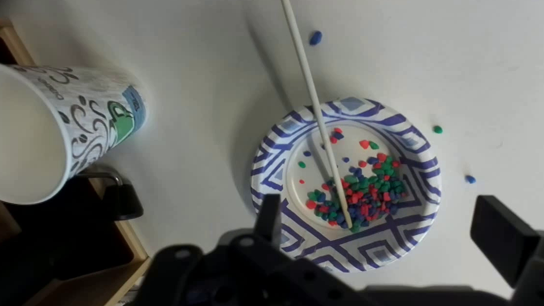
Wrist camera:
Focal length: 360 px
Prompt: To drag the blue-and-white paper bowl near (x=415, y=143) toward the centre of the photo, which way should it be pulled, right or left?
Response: Left.

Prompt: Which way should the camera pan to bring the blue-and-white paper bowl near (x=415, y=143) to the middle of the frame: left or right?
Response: Right.

